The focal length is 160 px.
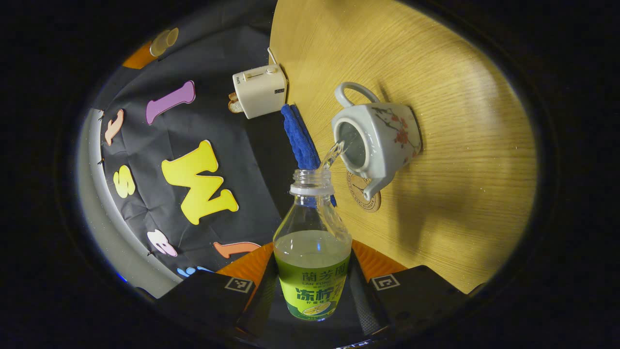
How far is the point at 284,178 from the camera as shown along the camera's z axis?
0.601 m

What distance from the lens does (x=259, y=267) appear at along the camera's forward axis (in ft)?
0.280

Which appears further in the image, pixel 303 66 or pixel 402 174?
pixel 303 66

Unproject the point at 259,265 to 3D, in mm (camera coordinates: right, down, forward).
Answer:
(-36, 71, 88)

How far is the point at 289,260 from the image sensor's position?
0.298 ft

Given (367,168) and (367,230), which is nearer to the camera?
(367,168)

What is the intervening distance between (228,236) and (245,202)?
0.727 feet

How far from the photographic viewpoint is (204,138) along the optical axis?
511 mm

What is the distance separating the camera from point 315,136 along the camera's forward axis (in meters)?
0.359

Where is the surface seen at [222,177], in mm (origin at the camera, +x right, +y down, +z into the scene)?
(-352, 2, 550)

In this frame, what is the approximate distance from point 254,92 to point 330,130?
27.4 cm

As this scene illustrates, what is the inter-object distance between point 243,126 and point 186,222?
57.5 cm

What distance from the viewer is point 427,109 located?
0.270ft

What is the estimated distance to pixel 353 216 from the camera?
324mm

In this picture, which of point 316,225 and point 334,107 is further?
point 334,107

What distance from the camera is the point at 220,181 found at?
54.9cm

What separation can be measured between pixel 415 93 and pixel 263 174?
1.857 feet

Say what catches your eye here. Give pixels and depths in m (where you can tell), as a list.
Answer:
- clear plastic water bottle (312,242)
- round tan coaster (367,205): 0.245 m
- wooden table (445,120)
- white ceramic teapot (379,138): 0.078 m
- folded towel (299,138): 0.386 m
